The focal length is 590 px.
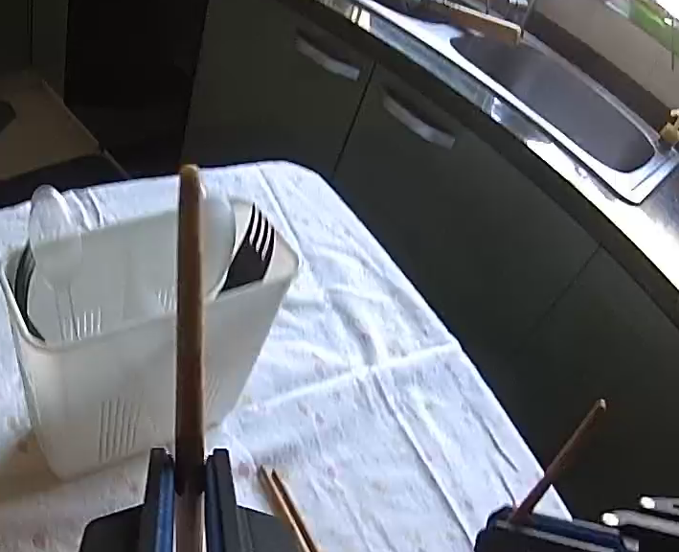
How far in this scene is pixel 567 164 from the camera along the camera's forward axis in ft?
2.377

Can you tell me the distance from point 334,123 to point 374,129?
0.085 meters

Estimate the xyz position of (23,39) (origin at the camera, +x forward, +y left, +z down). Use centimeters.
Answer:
(166.5, 100.6, -82.8)

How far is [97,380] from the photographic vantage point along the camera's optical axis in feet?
0.855

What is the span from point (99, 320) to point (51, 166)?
1481mm

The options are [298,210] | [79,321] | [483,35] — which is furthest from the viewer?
[483,35]

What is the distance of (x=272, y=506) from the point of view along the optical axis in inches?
14.75

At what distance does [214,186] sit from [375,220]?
41.5 cm

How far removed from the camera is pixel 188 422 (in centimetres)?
11.9

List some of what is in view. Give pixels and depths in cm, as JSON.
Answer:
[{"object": "sink", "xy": [565, 99], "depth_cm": 106.4}, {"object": "white utensil caddy", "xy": [134, 367], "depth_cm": 27.3}, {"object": "brown chopstick", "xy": [189, 319], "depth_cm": 12.2}]

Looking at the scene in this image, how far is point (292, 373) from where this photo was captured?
0.455 m

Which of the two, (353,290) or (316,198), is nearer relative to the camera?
(353,290)

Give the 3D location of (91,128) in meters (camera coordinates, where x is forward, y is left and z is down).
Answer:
(1.616, 0.720, -0.455)

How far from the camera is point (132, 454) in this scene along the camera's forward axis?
1.165ft

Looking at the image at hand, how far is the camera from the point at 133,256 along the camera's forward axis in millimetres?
299

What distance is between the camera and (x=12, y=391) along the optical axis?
35.9 centimetres

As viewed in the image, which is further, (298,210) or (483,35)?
(483,35)

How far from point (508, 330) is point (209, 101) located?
73.7cm
